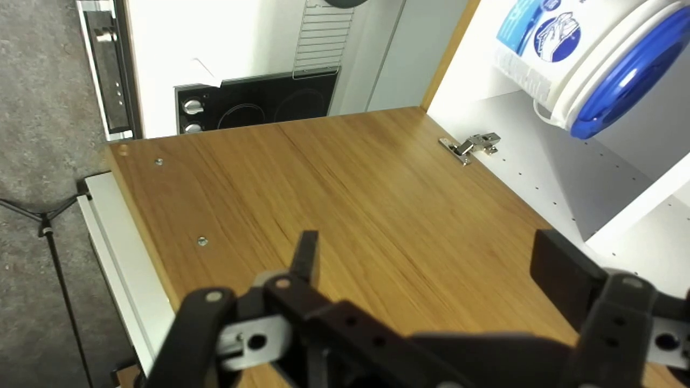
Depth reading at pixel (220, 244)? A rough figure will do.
34 cm
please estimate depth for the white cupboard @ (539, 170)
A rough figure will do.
63 cm
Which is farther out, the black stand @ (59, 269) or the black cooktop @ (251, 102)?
the black stand
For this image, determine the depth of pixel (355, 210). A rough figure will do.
42 cm
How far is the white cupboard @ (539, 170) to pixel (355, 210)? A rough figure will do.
37 cm
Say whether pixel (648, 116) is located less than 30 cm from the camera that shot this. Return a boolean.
false
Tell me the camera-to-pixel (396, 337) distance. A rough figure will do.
9 cm
